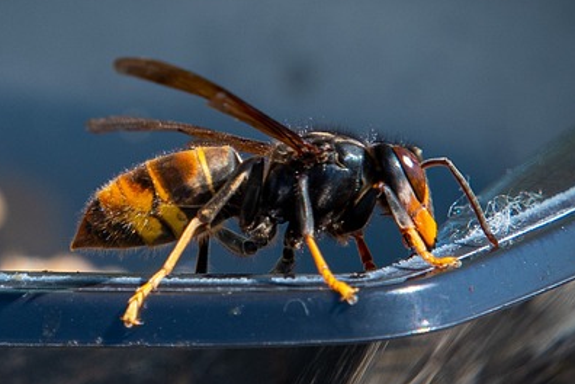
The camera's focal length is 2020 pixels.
Question: From the camera, how far is the wasp insect?
Answer: 13.1 cm

Question: Looking at this picture, how long is the wasp insect?
Answer: 2.5 cm

